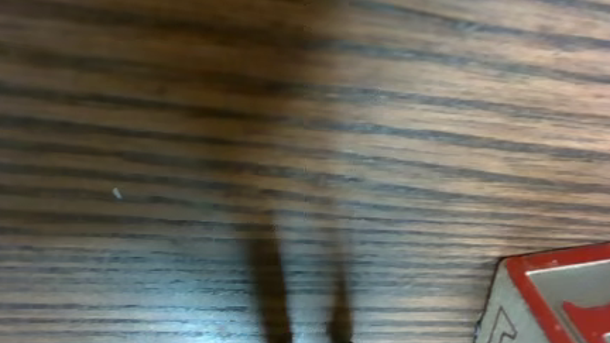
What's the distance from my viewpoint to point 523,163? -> Roughly 0.073 m.
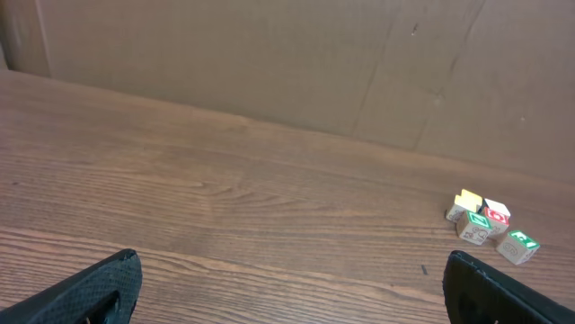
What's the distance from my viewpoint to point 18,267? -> Roughly 0.245 m.
